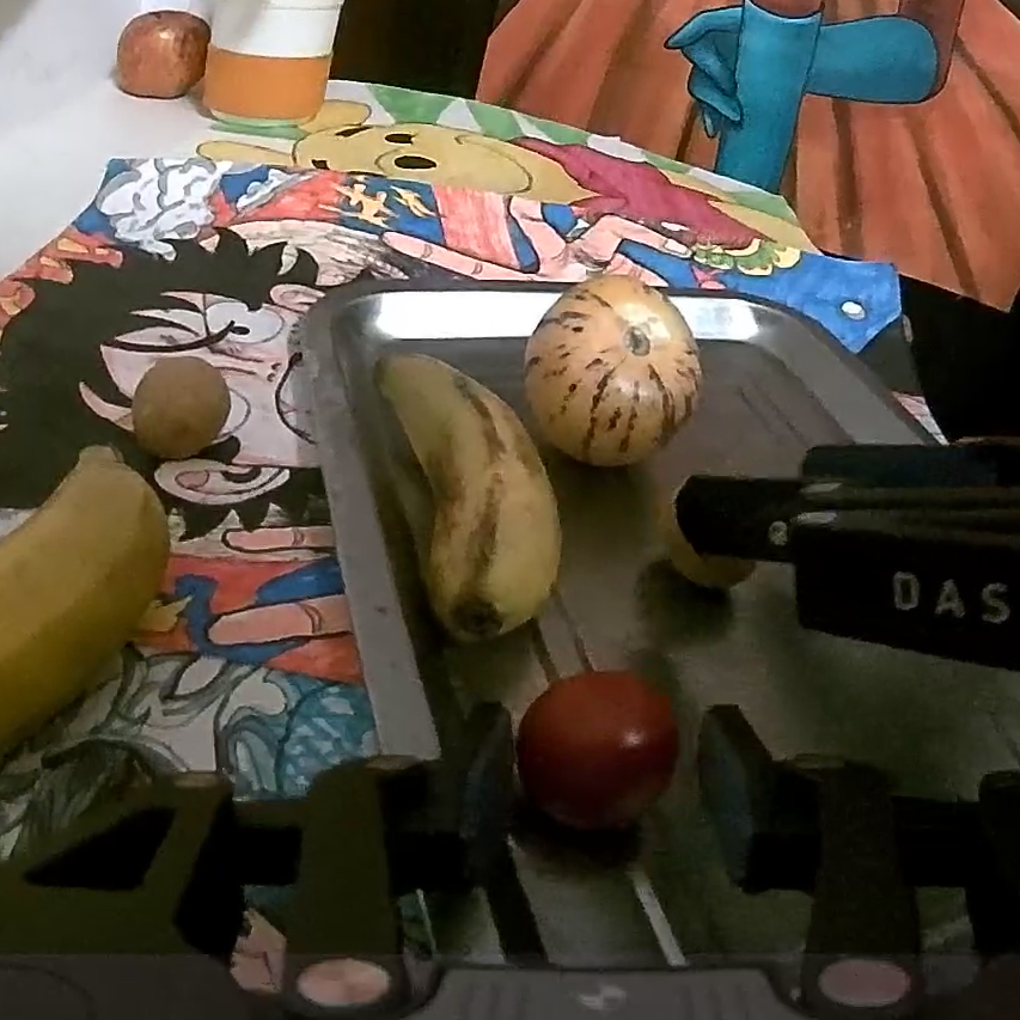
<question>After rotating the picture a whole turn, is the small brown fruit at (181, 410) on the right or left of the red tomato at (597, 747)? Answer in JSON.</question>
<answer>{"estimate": "left"}</answer>
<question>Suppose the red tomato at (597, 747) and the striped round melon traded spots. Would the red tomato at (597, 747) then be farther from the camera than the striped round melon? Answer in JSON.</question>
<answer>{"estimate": "yes"}</answer>
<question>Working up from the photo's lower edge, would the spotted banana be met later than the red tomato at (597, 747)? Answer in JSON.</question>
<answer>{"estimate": "yes"}</answer>
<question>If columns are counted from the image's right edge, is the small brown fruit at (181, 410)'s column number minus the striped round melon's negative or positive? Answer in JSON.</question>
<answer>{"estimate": "positive"}</answer>
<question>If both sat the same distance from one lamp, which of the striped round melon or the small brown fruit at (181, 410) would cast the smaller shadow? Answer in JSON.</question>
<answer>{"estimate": "the small brown fruit"}</answer>
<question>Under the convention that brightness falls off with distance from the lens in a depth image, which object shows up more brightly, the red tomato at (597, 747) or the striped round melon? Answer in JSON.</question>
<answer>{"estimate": "the red tomato"}</answer>
